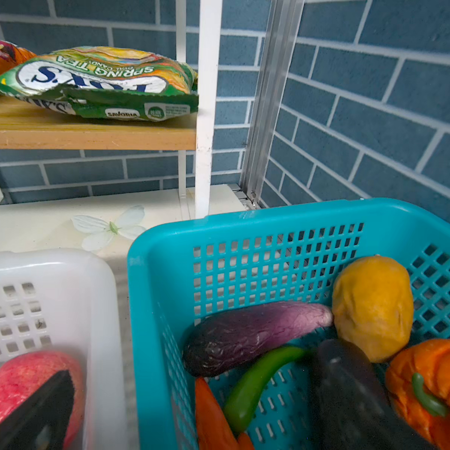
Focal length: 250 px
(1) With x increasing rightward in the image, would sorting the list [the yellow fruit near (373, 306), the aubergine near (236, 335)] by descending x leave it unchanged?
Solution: yes
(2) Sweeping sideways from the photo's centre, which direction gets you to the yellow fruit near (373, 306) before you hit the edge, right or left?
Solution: right
